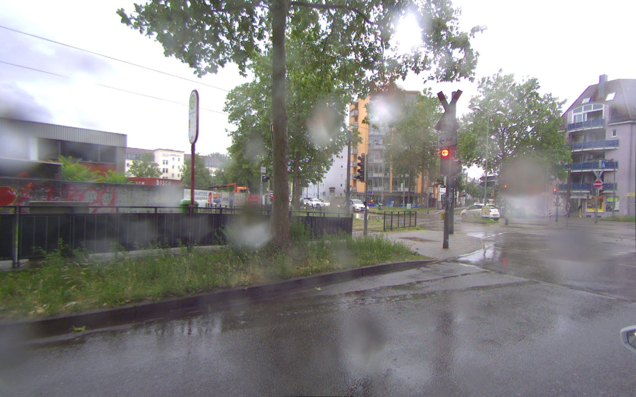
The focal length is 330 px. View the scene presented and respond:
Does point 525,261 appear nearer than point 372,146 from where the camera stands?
Yes

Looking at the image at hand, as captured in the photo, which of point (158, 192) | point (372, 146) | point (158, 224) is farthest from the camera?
point (372, 146)

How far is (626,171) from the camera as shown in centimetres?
4163

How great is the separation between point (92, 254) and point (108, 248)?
0.72 metres

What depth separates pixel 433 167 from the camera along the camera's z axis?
36.0ft

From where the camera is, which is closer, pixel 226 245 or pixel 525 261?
pixel 226 245

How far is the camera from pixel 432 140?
1077 centimetres

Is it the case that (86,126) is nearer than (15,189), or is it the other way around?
(15,189)

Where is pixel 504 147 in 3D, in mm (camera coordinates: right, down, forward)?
(21811, -6038, 38584)

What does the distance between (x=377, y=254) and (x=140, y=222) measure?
5084mm

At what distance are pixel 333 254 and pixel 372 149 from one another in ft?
202

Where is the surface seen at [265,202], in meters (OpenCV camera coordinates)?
(-1.18, 0.04, 6.95)

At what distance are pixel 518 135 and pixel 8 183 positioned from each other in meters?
40.5

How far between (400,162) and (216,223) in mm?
50931

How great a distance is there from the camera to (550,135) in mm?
34174

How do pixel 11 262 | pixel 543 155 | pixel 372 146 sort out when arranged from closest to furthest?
pixel 11 262, pixel 543 155, pixel 372 146

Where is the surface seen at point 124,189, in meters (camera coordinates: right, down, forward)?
(-9.83, -0.57, 16.33)

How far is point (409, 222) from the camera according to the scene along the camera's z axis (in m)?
19.8

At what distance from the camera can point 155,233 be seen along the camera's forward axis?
6.87 m

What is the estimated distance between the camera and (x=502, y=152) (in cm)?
3888

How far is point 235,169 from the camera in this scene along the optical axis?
57570 mm

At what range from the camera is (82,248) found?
17.3 feet

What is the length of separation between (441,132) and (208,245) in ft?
26.3
